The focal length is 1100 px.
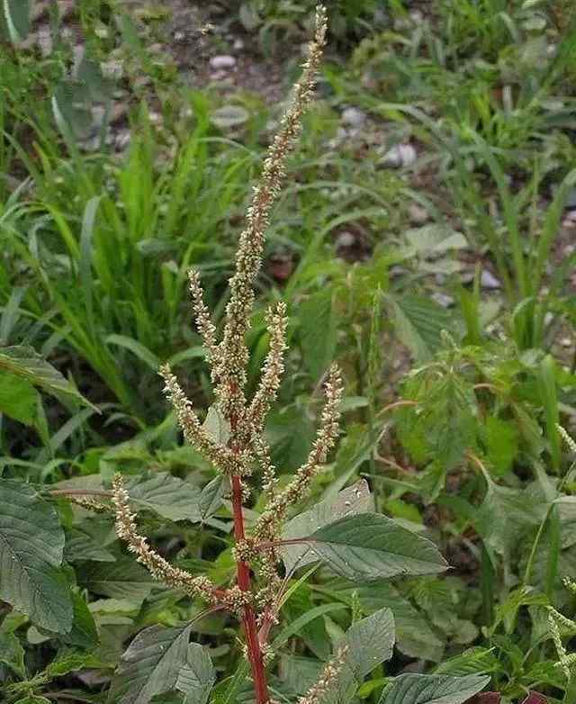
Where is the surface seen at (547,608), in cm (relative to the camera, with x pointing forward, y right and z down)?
(130, 31, 30)

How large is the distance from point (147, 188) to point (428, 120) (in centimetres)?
68

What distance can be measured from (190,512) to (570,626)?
18.2 inches

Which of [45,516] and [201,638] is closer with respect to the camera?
[45,516]

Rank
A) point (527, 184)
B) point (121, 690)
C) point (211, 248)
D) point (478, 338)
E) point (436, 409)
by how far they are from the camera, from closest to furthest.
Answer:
point (121, 690) → point (436, 409) → point (478, 338) → point (211, 248) → point (527, 184)

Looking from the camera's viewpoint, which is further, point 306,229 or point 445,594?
point 306,229

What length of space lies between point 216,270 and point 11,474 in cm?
72

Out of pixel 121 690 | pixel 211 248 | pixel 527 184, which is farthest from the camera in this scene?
pixel 527 184

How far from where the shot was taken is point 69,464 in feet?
7.17

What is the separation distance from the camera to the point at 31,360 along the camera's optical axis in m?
1.39

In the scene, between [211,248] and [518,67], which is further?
[518,67]

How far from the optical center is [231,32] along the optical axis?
3.48 meters

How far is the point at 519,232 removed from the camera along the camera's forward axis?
9.08ft

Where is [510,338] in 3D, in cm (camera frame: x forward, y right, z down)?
(204, 41, -2)

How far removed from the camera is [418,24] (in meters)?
3.37

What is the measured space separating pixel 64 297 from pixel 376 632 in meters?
1.39

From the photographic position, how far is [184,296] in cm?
246

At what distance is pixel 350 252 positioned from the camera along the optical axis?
9.11 feet

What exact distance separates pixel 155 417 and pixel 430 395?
0.83 meters

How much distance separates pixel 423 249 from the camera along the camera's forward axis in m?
2.20

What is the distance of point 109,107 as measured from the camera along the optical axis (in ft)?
8.68

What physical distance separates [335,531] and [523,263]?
1.36 m

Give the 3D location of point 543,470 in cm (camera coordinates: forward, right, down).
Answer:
(175, 41, 19)
